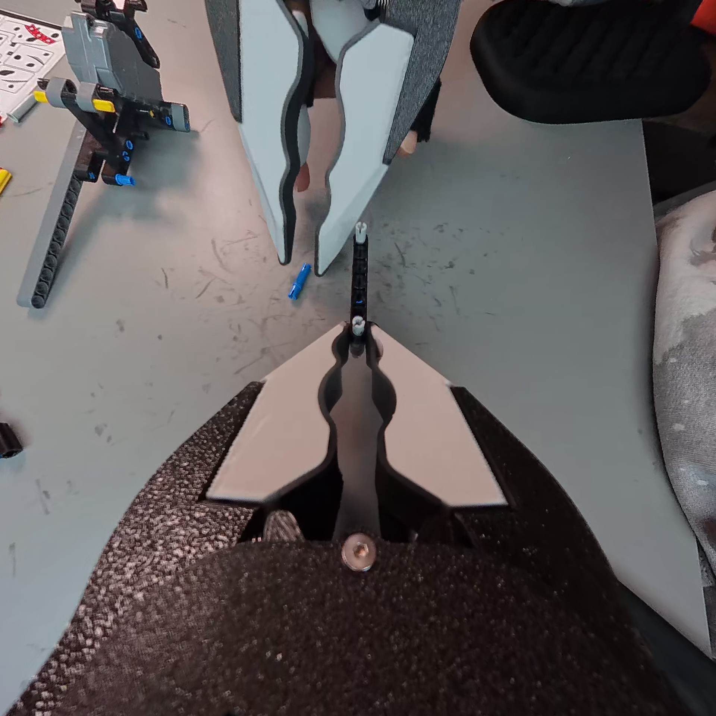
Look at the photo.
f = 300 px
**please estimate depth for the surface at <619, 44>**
235 mm.

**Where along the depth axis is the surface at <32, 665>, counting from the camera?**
121 mm.

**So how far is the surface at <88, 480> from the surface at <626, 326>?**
304 mm.

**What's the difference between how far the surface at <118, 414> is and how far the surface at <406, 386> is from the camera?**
56 mm.

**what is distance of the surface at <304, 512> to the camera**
72 mm.

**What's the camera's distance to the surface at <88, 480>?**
142 mm.

